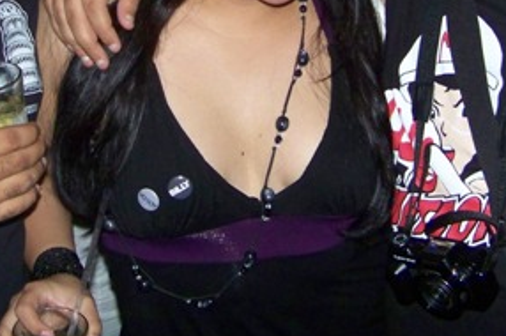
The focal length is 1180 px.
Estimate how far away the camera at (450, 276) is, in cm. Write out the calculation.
Edge pixels: (388, 277), (496, 278)
True span: about 10.4 cm
Span in pixels = sqrt((496 - 388)^2 + (278 - 277)^2) = 108 px
Distance = focal length * true span / span in pixels = 1180 * 10.4 / 108 = 113.6 cm
